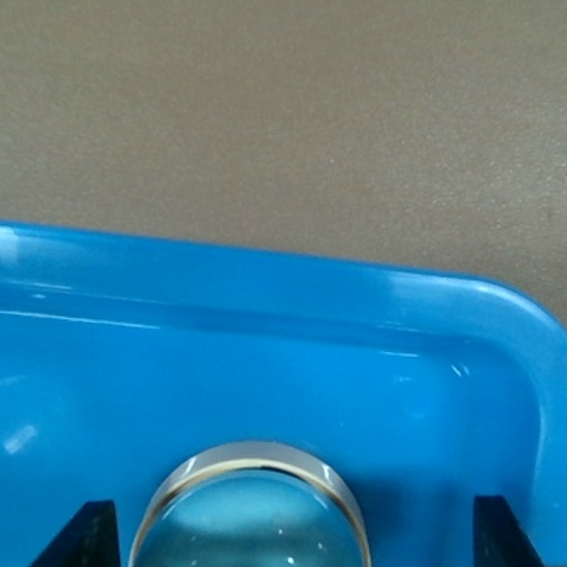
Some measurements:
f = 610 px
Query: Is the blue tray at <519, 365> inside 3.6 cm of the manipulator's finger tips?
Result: Nope
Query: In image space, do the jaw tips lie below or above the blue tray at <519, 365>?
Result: Below
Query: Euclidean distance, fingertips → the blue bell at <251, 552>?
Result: 3.0 cm
